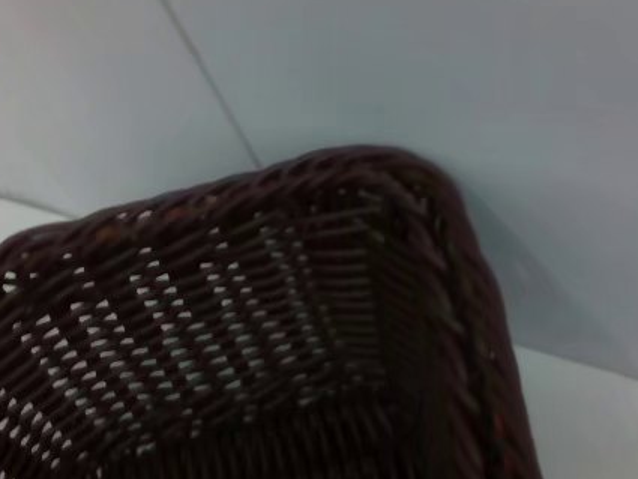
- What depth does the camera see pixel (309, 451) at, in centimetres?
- Roughly 37 centimetres.
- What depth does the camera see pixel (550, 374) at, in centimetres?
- Roughly 37 centimetres.
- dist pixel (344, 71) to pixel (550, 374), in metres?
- Roughly 0.16 metres.
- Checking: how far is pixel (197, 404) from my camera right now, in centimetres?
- Roughly 39 centimetres.
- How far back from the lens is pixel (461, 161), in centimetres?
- Roughly 28 centimetres.
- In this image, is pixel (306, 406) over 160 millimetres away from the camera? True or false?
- True.
